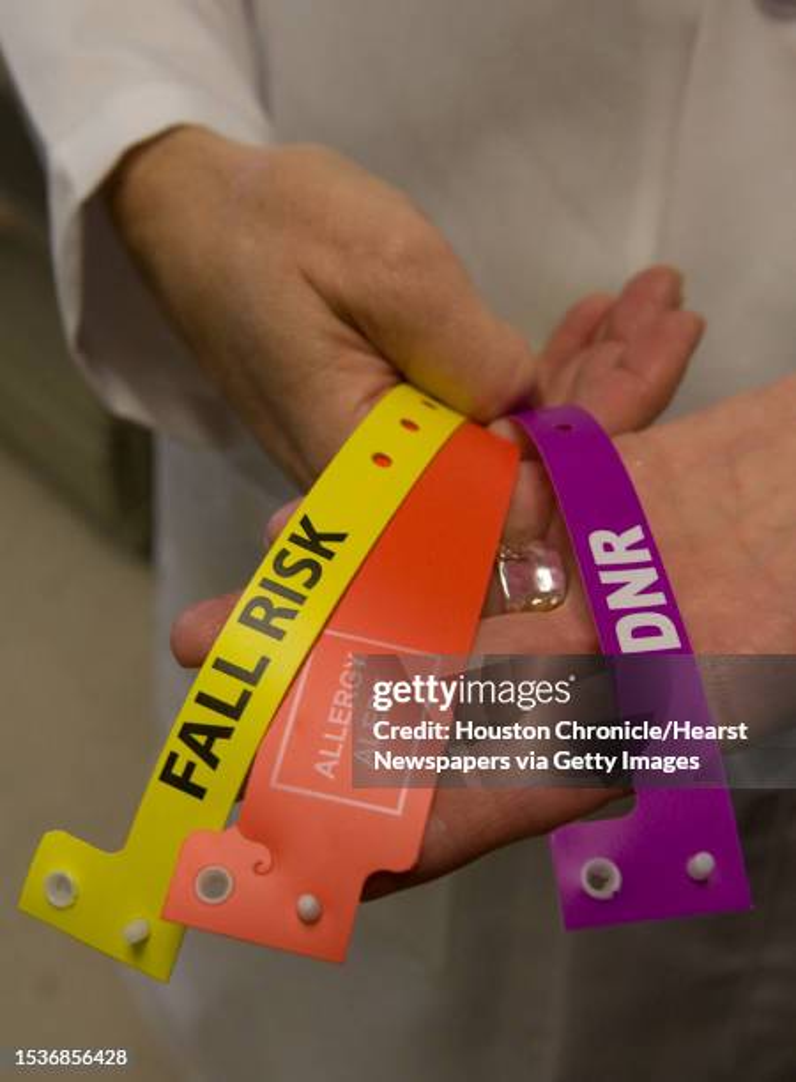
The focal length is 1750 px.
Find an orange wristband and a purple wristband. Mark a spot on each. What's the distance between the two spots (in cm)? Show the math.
Orange wristband: pixel (312, 727), depth ≈ 35.1 cm
Purple wristband: pixel (651, 626), depth ≈ 36.6 cm
Difference in the image plane ≈ 7.3 cm
Depth difference = 36.6 - 35.1 = 1.5 cm
Distance = √(difference in the image plane² + depth difference²) = √(7.3² + 1.5²) = 7.5 cm
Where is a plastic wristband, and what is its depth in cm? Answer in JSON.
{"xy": [237, 692], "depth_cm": 35.1}
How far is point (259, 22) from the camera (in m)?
0.486
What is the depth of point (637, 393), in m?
0.429
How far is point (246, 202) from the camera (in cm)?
43.1
